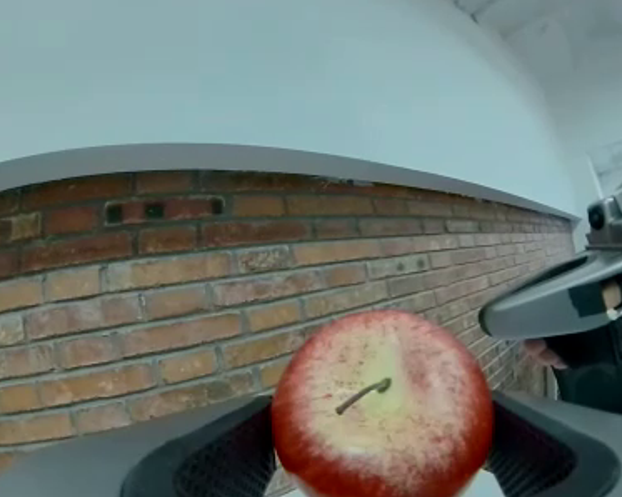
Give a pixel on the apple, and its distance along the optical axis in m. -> 382,416, 0.051 m
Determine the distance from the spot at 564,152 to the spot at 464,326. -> 2.686 m
